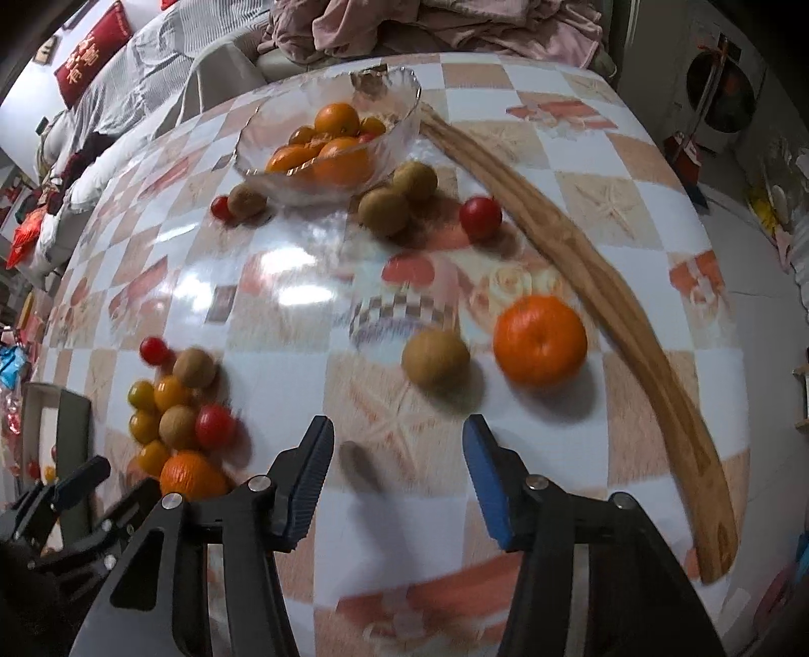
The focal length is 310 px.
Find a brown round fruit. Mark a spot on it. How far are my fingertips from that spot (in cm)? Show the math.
Where the fingertips would meet: at (399, 430), depth ~ 12.9 cm
Brown round fruit: at (436, 360), depth ~ 11.7 cm
Ahead = object depth - fingertip depth = 11.7 - 12.9 = -1.2 cm
Right of the fingertips ~ 1.4 cm
Down from the fingertips ~ -3.1 cm
Total distance = sqrt(ahead**2 + right**2 + down**2) = sqrt((-1.2)**2 + 1.4**2 + (-3.1)**2) = 3.6 cm
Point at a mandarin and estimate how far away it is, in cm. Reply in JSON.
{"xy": [540, 340], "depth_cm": 10.3}
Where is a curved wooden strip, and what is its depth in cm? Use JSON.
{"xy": [632, 313], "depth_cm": 11.7}
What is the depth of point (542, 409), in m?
0.123
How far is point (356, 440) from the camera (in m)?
0.132
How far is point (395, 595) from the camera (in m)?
0.105
